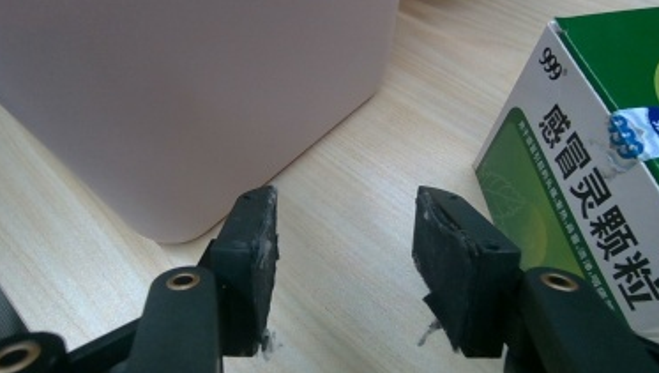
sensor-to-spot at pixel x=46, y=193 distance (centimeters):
17.4
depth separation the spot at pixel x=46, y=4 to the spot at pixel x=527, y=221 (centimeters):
7.4
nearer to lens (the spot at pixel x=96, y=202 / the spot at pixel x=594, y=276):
spot at pixel x=594, y=276
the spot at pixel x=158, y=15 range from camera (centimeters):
8.6
